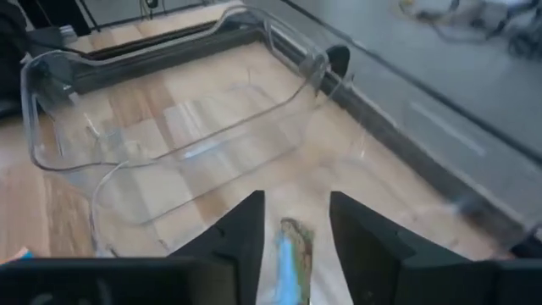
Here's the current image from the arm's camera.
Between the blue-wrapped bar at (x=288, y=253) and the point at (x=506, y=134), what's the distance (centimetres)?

221.1 centimetres

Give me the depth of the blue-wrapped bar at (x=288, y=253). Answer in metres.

0.230 metres

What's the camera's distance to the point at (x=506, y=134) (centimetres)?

180.5 centimetres

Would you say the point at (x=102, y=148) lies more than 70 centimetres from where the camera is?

No

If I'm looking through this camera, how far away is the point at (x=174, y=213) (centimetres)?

27.3 centimetres

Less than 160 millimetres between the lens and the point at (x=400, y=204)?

No

